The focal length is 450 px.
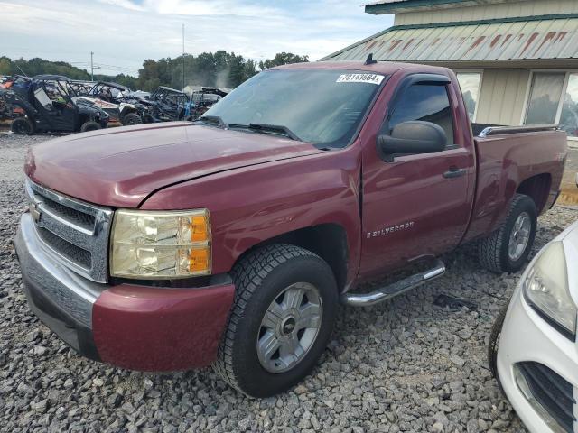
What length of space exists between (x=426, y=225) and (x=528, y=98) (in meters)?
10.1

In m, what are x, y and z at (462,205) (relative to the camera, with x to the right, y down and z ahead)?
(1.34, -0.09, 3.48)

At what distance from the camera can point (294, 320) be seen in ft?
8.13

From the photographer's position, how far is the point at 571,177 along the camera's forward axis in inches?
355

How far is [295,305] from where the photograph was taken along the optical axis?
8.10 ft

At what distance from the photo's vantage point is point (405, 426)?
2352mm

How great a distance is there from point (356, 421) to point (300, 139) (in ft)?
5.37

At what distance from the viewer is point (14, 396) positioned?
7.92 ft

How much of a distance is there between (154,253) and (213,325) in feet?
1.41

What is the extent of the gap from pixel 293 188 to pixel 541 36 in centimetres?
1060

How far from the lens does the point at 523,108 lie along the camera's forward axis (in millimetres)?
11438

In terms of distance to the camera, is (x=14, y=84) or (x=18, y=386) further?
(x=14, y=84)

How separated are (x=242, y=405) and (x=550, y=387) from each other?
58.8 inches

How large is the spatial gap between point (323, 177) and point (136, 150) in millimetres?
1020

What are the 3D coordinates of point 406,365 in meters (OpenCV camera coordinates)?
(0.75, 0.95, 2.88)

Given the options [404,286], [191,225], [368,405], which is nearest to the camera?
[191,225]

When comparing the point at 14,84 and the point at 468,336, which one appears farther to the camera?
the point at 14,84

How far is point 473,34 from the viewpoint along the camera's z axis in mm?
11648

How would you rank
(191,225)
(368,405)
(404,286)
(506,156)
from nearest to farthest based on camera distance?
1. (191,225)
2. (368,405)
3. (404,286)
4. (506,156)

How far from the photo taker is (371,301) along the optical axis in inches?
108

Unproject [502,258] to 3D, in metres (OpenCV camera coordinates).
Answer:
(2.06, 0.40, 4.34)

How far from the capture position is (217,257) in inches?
79.9
